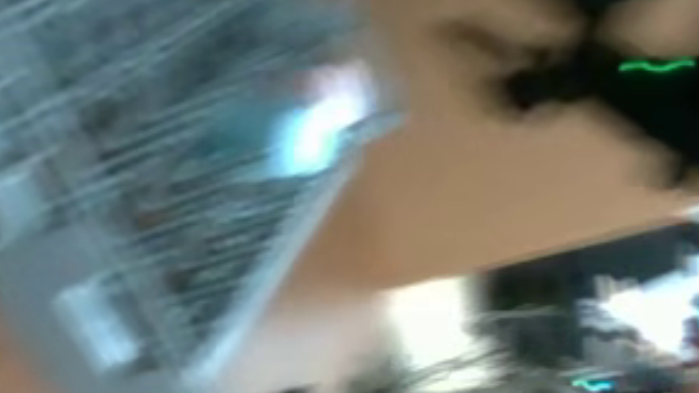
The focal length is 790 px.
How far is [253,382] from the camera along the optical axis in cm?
65.8

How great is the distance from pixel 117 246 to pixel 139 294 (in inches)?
1.30

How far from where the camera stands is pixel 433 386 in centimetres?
314.4

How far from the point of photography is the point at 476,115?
37.12 inches

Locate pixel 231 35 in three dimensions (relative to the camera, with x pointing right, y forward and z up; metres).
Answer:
(-0.109, 0.731, 0.145)

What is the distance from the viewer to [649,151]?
0.535 m

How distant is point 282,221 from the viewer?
0.716 metres

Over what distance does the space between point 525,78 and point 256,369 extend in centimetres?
32.1

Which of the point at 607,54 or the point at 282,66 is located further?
the point at 282,66

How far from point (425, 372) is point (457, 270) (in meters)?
2.246

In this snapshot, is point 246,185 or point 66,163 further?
point 246,185

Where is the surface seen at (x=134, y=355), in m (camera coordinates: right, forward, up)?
(-0.123, 0.437, -0.091)

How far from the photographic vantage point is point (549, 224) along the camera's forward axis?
0.968 m

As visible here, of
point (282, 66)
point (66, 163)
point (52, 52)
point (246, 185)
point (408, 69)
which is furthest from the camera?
point (408, 69)

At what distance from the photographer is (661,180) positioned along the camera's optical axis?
542mm

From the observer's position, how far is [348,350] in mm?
843

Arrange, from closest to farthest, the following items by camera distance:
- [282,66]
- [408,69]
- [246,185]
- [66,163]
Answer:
[66,163], [246,185], [282,66], [408,69]

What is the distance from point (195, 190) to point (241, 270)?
2.92 inches

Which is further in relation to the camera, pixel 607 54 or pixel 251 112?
pixel 251 112

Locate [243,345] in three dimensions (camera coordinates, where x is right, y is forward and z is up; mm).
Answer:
(-91, 661, -128)

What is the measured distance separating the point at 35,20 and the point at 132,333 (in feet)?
0.728

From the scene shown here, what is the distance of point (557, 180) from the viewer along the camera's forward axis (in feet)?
3.102

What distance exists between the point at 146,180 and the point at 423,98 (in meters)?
0.457
